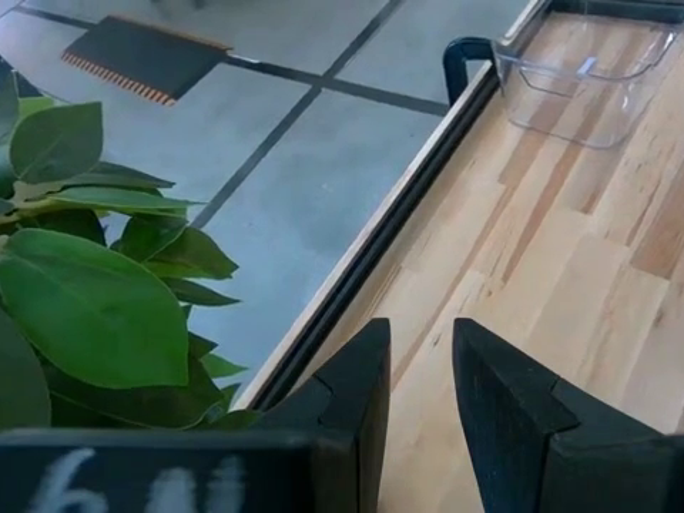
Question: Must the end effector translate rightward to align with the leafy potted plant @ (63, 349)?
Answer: no

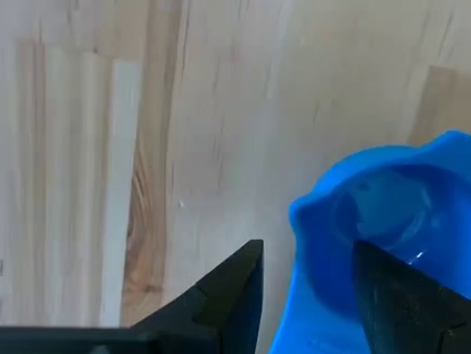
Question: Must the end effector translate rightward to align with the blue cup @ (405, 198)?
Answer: yes

